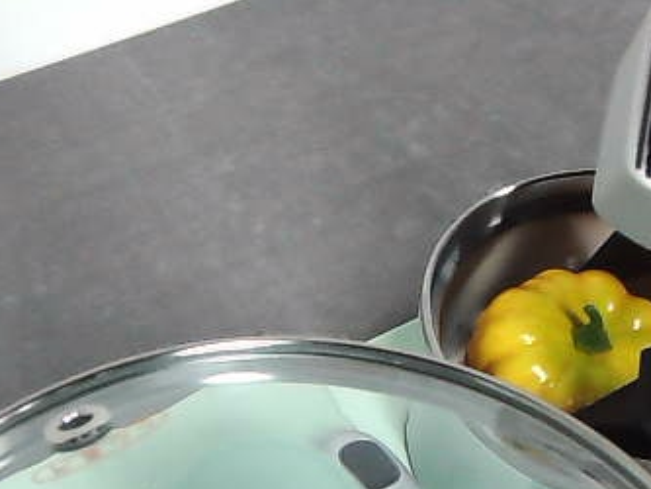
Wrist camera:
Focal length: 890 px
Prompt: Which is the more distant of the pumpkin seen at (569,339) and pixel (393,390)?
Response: the pumpkin seen at (569,339)

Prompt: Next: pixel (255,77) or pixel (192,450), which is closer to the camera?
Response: pixel (192,450)

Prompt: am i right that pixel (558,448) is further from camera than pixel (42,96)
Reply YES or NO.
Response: NO

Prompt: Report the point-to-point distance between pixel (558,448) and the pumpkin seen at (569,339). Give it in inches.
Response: 7.3 inches

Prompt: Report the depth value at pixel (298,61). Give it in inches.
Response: 26.5 inches

